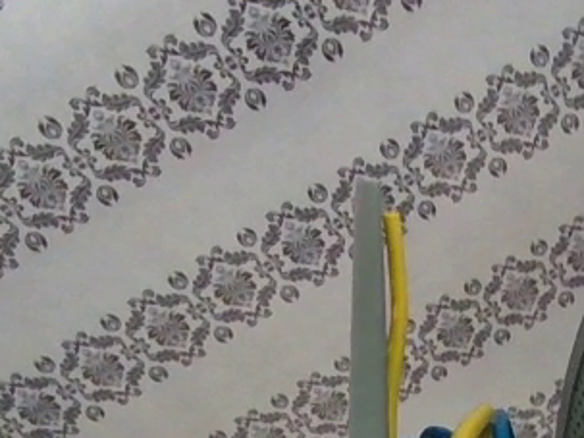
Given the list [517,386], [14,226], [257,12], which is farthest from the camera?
[517,386]

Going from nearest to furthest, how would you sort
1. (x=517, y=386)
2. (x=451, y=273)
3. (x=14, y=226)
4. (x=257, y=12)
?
(x=257, y=12) → (x=14, y=226) → (x=451, y=273) → (x=517, y=386)

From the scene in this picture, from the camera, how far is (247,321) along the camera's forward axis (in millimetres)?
577

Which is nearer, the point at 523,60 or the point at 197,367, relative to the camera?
the point at 523,60

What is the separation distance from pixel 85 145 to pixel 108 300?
0.115m

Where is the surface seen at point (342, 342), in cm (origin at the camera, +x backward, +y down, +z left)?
(-59.2, 9.7, -4.0)

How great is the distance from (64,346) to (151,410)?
8.5 centimetres

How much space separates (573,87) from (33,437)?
48.3cm

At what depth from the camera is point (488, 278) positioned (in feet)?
1.905

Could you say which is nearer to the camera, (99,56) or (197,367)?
(99,56)

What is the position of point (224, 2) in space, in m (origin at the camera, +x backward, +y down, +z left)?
(-0.488, -0.133, 0.040)

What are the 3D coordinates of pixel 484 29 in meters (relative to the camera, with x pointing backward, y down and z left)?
(-0.506, -0.125, -0.129)

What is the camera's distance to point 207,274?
0.559 metres

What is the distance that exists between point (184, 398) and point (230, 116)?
22.9cm

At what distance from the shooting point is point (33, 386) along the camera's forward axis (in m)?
0.582

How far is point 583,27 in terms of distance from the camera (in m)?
0.510

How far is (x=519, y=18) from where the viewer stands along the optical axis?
19.88 inches

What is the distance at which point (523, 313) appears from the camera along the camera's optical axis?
1.953 feet

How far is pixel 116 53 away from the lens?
1.622ft

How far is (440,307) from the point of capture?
58.8 cm

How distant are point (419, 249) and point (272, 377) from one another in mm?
154

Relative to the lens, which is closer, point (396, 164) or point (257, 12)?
point (257, 12)

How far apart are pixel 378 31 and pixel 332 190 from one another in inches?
4.42
